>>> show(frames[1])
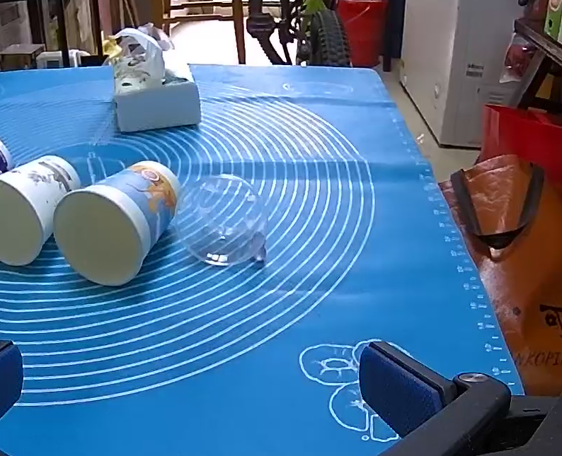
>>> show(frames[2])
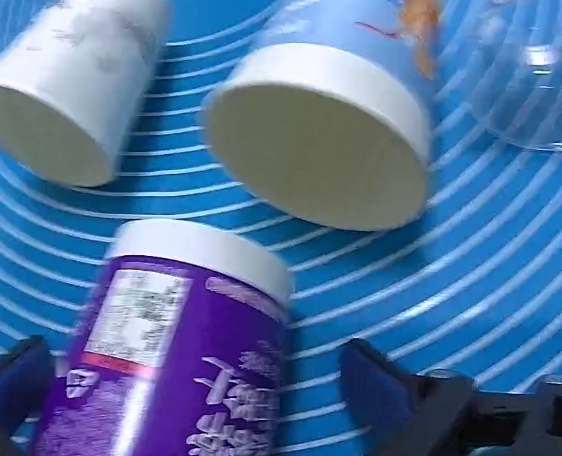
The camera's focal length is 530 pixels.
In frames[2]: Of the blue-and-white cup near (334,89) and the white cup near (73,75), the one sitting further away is the white cup.
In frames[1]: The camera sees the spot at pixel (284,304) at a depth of thirty-five centimetres.
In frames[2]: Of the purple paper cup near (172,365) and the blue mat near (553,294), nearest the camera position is the purple paper cup.
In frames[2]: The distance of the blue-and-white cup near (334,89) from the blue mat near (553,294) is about ten centimetres.
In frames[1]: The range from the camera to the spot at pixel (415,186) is forty-nine centimetres.
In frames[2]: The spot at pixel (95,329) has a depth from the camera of twelve centimetres.
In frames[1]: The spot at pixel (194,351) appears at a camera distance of thirty-one centimetres.
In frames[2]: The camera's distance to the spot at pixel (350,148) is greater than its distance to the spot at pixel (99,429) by four centimetres.
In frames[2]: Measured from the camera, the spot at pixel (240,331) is thirteen centimetres away.
